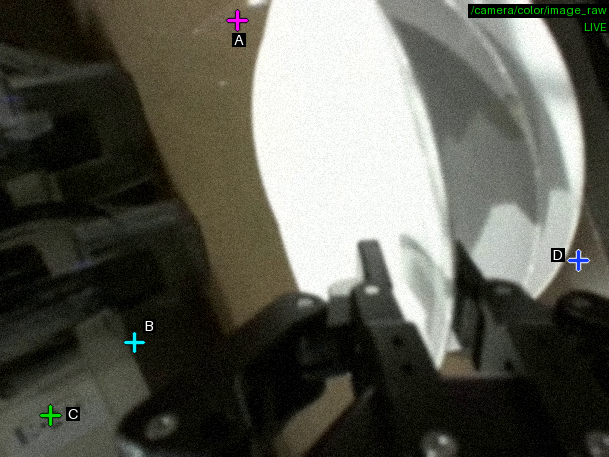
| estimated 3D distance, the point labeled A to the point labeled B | 46.7 cm |
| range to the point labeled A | 39.4 cm |
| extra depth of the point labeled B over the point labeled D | 47.5 cm |
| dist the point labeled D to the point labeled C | 65.8 cm |
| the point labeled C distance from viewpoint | 61.9 cm |
